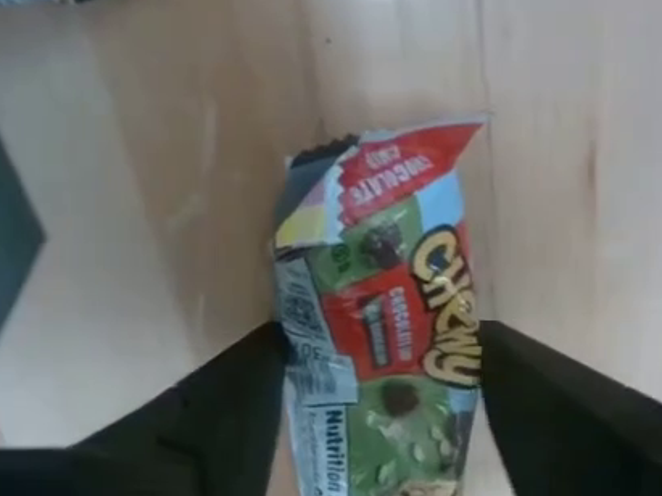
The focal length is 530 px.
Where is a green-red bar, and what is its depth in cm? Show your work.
Pixel: (377, 380)
Endpoints: (283, 328), (478, 329)
Span in the image = √((478 − 283)² + (329 − 328)²) = 195 px
True span ≈ 3.5 cm
Distance = focal length × true span / span in the image = 530 × 3.5 / 195 = 9.5 cm
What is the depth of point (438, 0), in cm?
8.9
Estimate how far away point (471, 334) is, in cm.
9.5
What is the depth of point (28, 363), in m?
0.103
